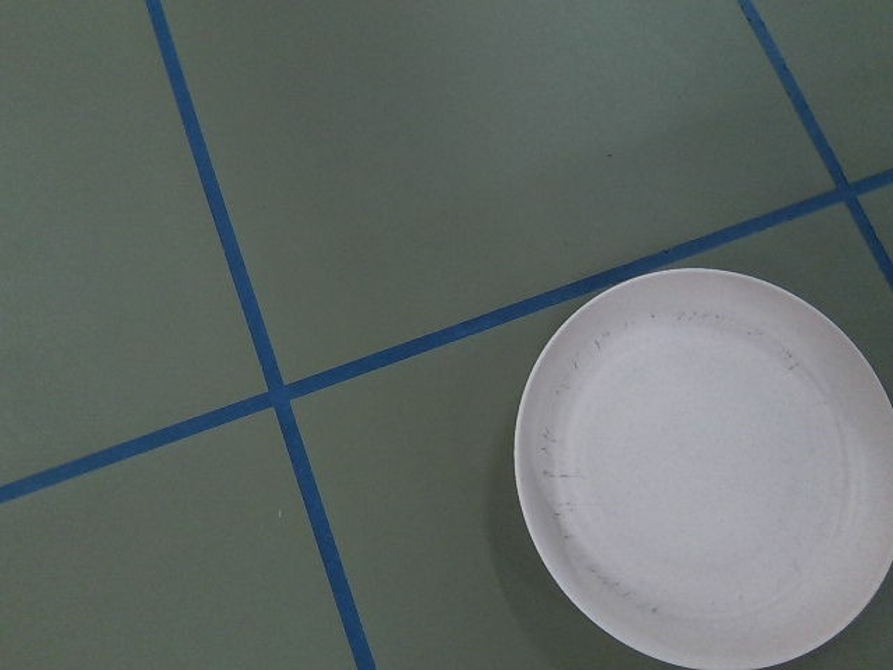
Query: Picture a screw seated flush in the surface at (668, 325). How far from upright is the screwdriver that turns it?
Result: 18 degrees
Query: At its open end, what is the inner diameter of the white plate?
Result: 216 mm
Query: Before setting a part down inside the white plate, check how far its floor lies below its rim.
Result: 19 mm
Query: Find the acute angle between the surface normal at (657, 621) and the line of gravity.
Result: 21 degrees
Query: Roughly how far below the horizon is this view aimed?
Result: 77 degrees
